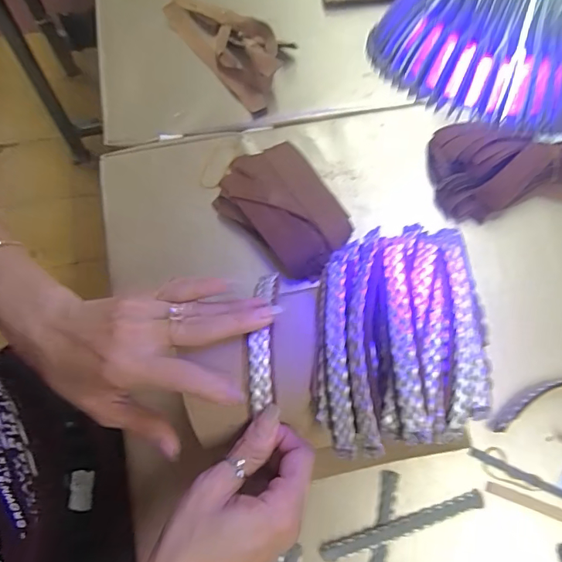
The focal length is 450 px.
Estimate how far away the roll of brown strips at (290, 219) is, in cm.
43.3
